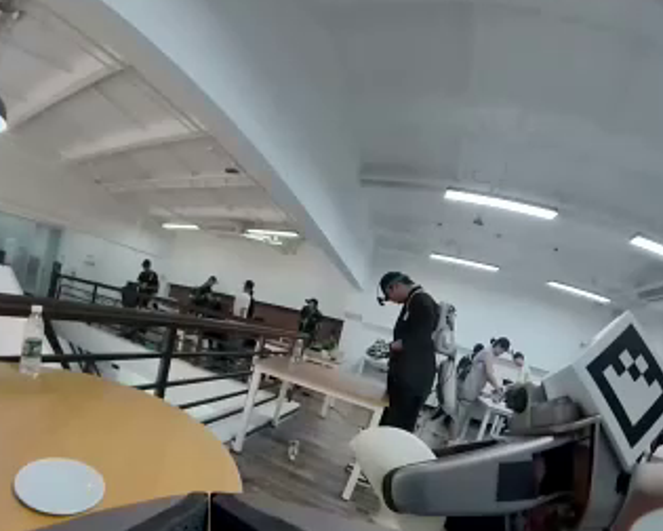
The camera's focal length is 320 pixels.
Is the spot at pixel x=323, y=481 nearer the camera than the spot at pixel x=342, y=253, or is it the reverse? Tell me briefly.
=> Looks like the spot at pixel x=323, y=481.
From the camera, how far is the spot at pixel x=247, y=218? Tell me briefly.
=> Approximately 6.09 m.
Calculate the distance from the spot at pixel x=154, y=144 to the spot at pixel x=342, y=253. Tell me briefly.
=> Somewhere around 3.30 m.
What's the camera's distance to the spot at pixel x=133, y=239? Tell me briefly.
=> Approximately 5.75 m.
